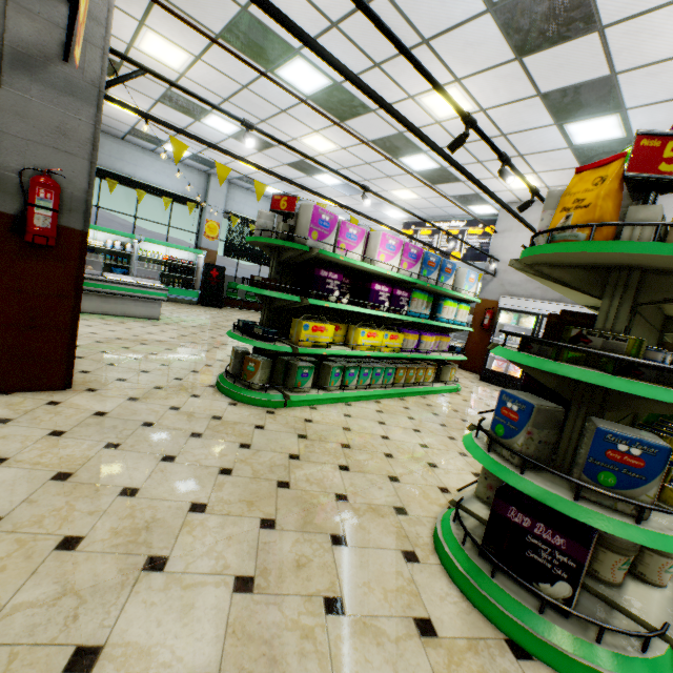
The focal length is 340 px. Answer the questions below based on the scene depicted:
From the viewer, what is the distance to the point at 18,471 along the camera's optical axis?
2070mm

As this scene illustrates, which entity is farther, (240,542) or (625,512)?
(240,542)

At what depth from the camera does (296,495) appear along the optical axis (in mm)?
2396

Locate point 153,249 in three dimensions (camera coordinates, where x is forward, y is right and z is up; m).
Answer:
(12.20, -6.65, 3.15)

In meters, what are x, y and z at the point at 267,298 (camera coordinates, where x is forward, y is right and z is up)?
(4.25, -0.87, 0.49)

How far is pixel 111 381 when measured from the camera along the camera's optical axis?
12.5ft

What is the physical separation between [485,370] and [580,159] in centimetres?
502

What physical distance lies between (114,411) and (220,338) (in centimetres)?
452

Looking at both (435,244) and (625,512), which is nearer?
(625,512)

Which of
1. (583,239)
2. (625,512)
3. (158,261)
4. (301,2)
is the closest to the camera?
(625,512)

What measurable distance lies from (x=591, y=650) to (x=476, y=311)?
9.38 metres

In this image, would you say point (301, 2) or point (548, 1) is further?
point (301, 2)

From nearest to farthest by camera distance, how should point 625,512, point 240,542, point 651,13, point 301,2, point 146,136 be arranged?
point 625,512 < point 240,542 < point 651,13 < point 301,2 < point 146,136

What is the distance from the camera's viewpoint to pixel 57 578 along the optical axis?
1468mm

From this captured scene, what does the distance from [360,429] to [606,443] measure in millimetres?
2588

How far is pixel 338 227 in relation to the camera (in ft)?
14.4

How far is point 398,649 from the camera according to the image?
1.46 metres

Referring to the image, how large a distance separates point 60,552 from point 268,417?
84.7 inches

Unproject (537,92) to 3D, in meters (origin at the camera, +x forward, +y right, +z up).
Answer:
(5.04, 3.01, 3.66)

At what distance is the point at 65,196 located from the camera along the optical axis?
2994mm

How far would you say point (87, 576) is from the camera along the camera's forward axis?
4.94 feet

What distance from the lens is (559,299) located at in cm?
855

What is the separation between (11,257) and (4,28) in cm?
173
